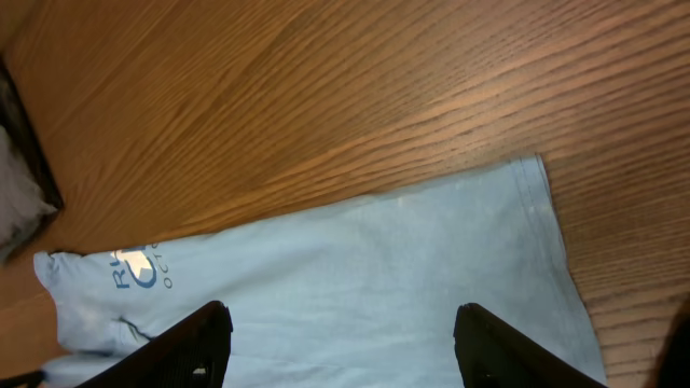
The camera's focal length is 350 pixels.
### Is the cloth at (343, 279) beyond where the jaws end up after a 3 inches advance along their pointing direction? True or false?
True.

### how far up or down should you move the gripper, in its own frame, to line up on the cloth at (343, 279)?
5.1 inches down.

